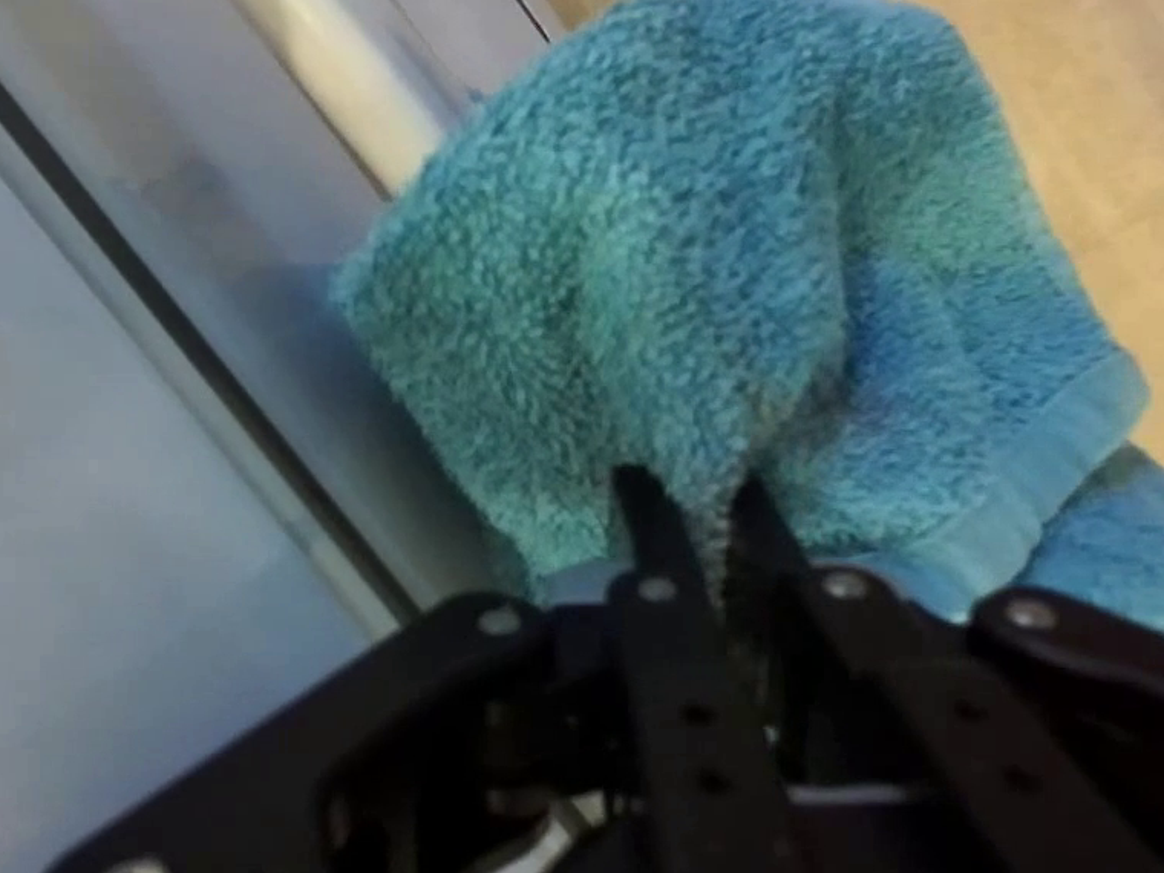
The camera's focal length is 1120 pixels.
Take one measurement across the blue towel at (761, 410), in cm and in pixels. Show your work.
True span ≈ 10.4 cm
Edges: (509, 544), (1063, 251)
Span in the image = √((1063 - 509)² + (544 - 251)²) = 627 px
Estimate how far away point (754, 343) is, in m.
0.15
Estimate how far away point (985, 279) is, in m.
0.18
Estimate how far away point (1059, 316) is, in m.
0.18
